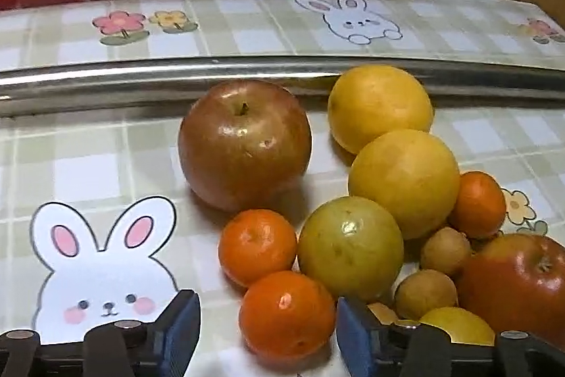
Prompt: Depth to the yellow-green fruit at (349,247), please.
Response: 19.9cm

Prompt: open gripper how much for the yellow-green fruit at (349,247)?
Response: 4.7cm

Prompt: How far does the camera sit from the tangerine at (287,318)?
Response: 18.4cm

